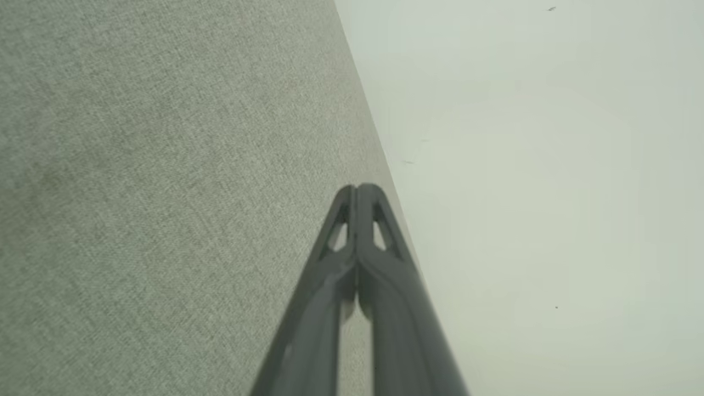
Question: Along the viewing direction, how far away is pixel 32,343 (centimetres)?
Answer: 13.5 cm.

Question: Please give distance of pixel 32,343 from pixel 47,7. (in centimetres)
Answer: 12.3 cm.

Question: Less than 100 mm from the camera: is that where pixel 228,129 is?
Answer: Nope.

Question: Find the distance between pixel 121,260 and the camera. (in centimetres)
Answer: 16.5 cm.

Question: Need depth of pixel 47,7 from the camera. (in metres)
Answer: 0.150 m.

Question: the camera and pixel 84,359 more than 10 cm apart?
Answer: Yep.

